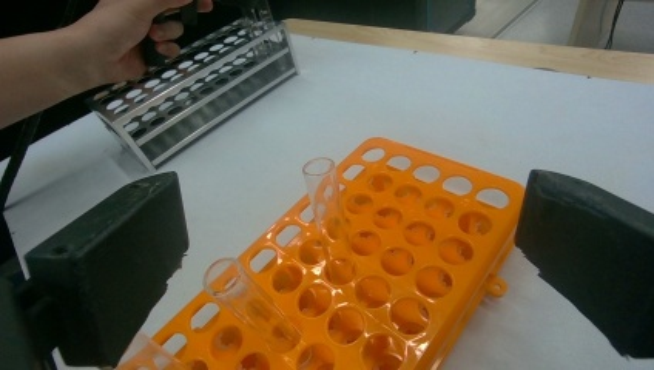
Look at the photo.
Looking at the picture, what's the actual width of the silver metal rack at (159, 110)? Give it in centimeters. Roughly is fine. Reply in plain English.

roughly 10 centimetres

What's the overall length of the silver metal rack at (159, 110)? Give it in centimeters. Roughly is fine. Reply in plain English.

It measures roughly 24 centimetres.

The orange rack at (432, 210) is how far from the camera? Give it in centimeters. Roughly is fine. Reply in plain English.

The depth is 21 centimetres.

